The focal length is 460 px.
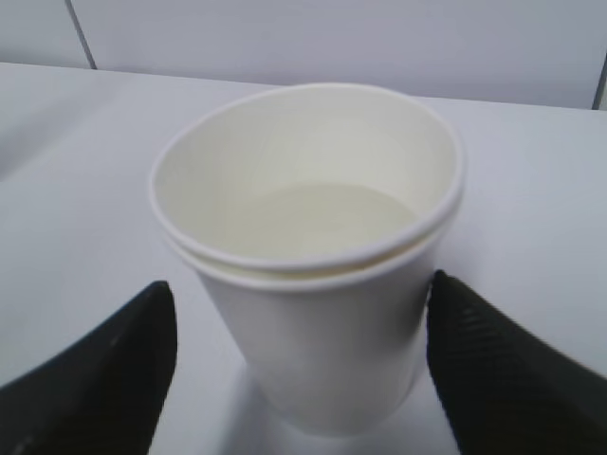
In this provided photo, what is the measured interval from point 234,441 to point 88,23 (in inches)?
15.08

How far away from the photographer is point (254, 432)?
0.489 ft

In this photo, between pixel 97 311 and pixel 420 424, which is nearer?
pixel 420 424

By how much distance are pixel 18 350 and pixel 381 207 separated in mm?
156

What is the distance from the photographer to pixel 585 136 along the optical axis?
25.2 cm

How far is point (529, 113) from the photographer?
27.7 centimetres

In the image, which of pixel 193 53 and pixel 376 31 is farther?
pixel 193 53

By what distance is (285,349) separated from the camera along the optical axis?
0.110m

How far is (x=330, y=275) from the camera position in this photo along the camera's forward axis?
92 mm

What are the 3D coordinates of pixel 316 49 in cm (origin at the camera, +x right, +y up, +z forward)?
(0.8, 11.5, 33.5)

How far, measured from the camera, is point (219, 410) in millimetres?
156

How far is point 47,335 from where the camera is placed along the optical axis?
191 mm

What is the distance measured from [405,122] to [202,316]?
113mm

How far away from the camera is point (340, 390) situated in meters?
0.123

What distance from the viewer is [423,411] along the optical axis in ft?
0.483

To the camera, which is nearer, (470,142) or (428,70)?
(470,142)

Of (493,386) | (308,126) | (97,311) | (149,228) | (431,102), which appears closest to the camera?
(493,386)

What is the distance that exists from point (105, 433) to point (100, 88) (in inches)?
14.42

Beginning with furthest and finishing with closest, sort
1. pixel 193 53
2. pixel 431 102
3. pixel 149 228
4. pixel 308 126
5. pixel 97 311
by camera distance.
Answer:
pixel 193 53 > pixel 431 102 > pixel 149 228 > pixel 97 311 > pixel 308 126

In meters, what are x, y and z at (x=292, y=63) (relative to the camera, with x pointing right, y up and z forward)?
(-0.010, 0.110, 0.350)

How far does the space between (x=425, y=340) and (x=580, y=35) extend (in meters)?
0.208

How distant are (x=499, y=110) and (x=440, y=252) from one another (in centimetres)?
12.9

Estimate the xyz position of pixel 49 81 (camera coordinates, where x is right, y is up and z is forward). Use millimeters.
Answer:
(-227, 115, 416)
